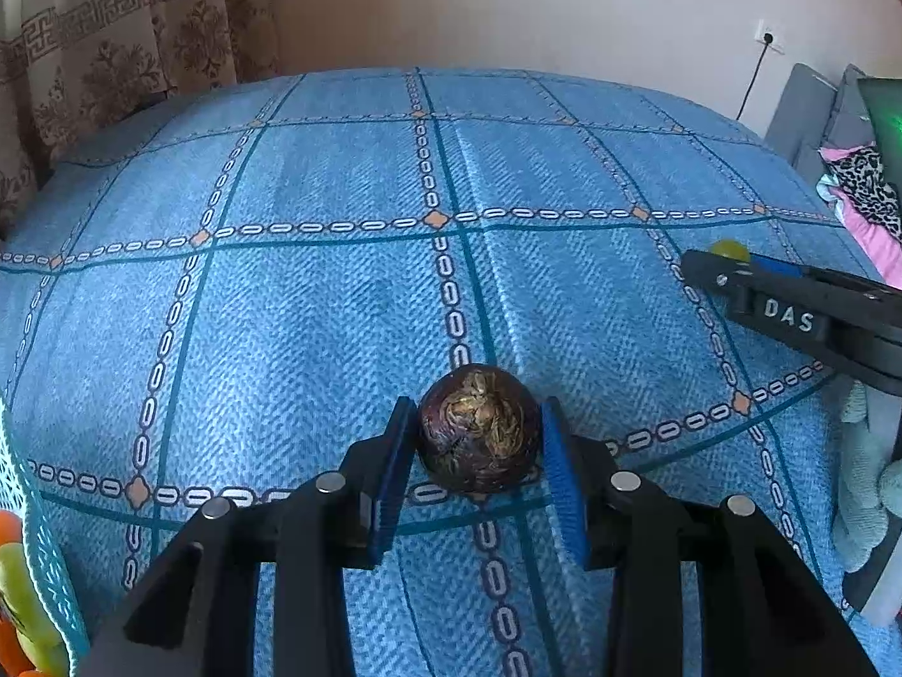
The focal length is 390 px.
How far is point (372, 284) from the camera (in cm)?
16.4
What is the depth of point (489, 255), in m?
0.185
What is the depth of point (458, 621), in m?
0.089
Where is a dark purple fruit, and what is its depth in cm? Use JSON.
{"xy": [479, 428], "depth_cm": 10.5}
